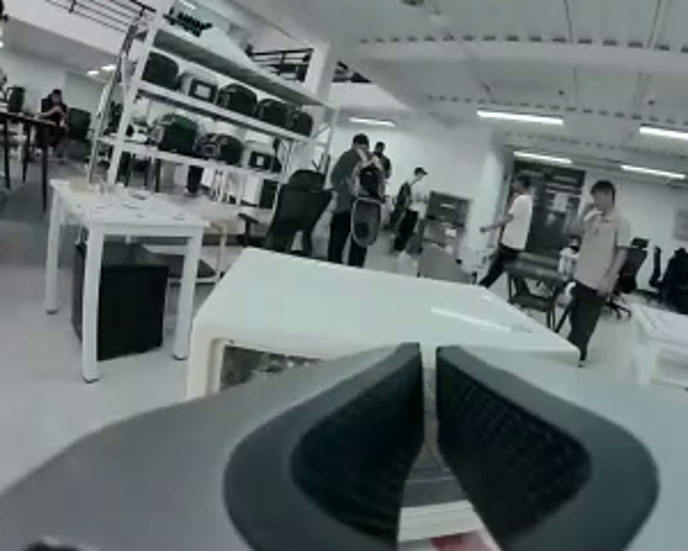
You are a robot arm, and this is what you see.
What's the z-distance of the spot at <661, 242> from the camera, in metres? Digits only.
3.79
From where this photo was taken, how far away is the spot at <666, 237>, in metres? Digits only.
3.74
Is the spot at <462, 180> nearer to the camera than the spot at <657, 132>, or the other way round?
spot at <657, 132>
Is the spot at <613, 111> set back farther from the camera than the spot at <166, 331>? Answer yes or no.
yes
